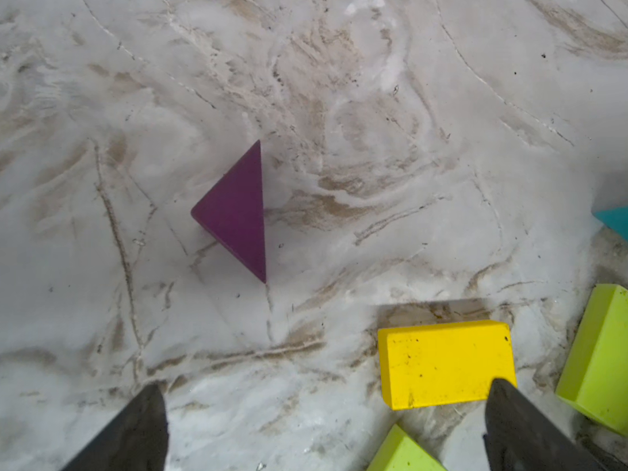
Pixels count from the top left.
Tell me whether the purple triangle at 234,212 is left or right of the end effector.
left

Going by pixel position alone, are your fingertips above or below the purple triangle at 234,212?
below

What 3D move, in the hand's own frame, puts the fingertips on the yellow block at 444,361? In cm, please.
5.4 cm to the right / 5.7 cm down / 5.9 cm forward

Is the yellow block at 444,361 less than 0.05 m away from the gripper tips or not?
no

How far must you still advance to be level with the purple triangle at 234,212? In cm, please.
roughly 7.4 cm

